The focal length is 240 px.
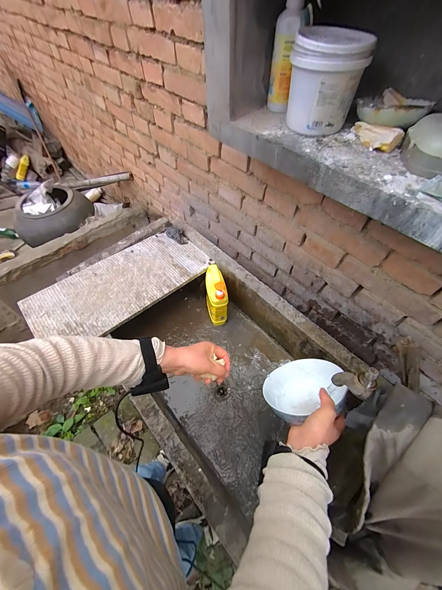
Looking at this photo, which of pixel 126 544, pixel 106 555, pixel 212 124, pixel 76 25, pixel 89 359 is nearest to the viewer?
pixel 106 555

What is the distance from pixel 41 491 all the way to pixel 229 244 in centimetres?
89.4

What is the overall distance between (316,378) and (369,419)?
0.652 ft

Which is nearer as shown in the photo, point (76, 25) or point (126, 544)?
point (126, 544)

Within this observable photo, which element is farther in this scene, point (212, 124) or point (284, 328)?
point (284, 328)

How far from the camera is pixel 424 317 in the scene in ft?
1.83

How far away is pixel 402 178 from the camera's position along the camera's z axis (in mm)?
381

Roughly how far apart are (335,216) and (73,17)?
1.26 m

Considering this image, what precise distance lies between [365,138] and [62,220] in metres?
1.53

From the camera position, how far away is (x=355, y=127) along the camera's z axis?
0.45 meters

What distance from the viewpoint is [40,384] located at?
0.30 m

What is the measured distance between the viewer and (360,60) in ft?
1.23

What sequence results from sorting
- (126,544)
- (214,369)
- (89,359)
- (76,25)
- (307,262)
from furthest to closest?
(76,25) > (307,262) > (214,369) > (89,359) > (126,544)

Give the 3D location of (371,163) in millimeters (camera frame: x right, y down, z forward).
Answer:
(250, -219, 403)

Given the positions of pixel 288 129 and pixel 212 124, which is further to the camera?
pixel 212 124

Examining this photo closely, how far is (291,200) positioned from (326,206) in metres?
0.10

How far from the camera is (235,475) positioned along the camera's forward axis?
68.9 centimetres

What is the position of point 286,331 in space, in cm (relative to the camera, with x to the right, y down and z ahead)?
(21.5, 12.1, 79.5)

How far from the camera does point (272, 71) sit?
0.47 metres

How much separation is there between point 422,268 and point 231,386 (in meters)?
0.63

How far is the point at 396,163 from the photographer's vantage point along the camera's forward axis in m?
0.40

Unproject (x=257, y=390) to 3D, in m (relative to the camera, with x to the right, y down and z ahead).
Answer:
(0.125, 0.325, 0.825)

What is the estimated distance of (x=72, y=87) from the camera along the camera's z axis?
1320mm
